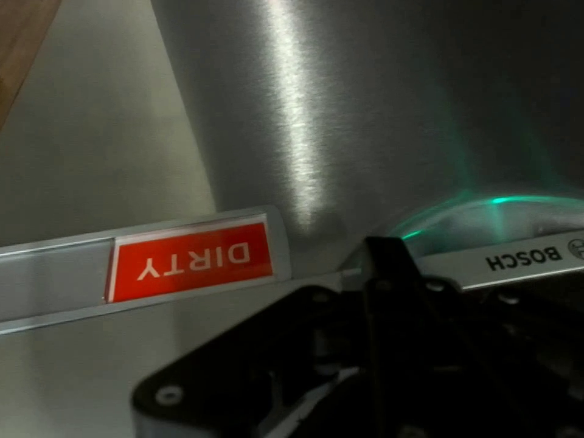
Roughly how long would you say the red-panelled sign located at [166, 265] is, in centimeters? 7.7 cm
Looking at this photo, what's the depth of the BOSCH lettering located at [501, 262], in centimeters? 20.1 cm
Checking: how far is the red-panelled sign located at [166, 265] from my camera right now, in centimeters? 21.9 cm
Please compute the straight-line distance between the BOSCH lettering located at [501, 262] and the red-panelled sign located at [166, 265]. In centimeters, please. 15.7 cm
